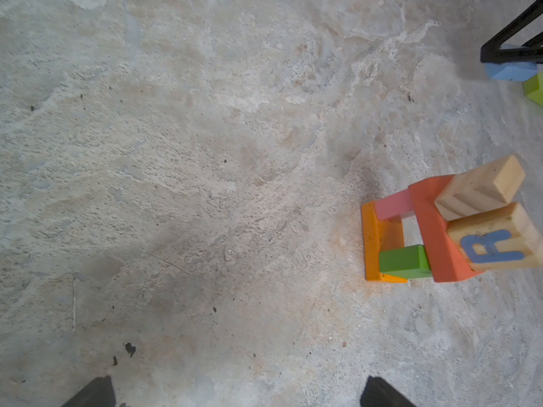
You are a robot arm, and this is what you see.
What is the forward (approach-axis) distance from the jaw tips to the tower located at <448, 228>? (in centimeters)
Roughly 8.1 cm ahead of the tips.

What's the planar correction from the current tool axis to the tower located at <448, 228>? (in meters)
You'd move 0.126 m to the right and 0.022 m up.

